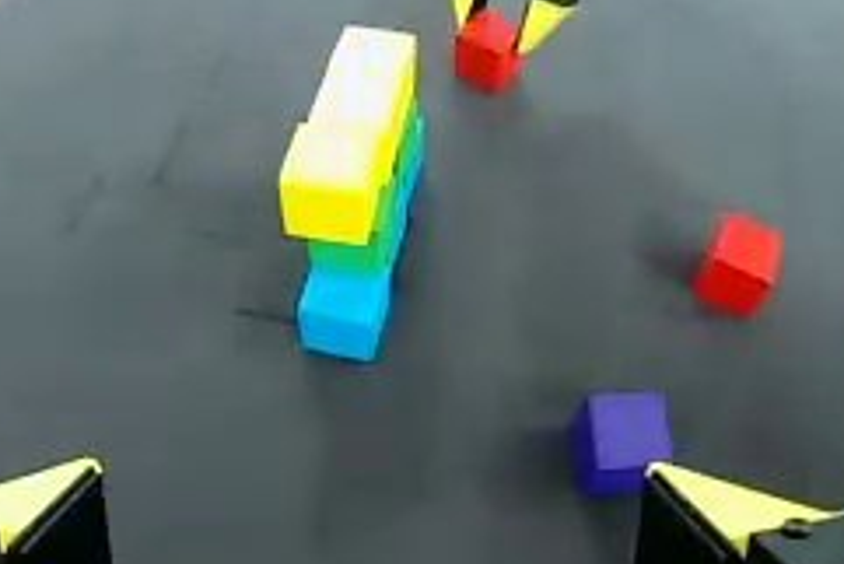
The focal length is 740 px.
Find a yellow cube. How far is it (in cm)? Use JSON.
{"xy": [330, 187], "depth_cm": 24.9}
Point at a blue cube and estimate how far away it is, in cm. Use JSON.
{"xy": [348, 303], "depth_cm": 28.6}
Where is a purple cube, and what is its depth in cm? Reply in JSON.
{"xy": [621, 432], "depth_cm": 24.8}
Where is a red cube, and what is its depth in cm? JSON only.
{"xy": [737, 274], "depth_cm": 29.7}
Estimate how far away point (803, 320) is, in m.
0.309
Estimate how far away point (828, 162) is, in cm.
37.7
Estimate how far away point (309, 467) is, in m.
0.273
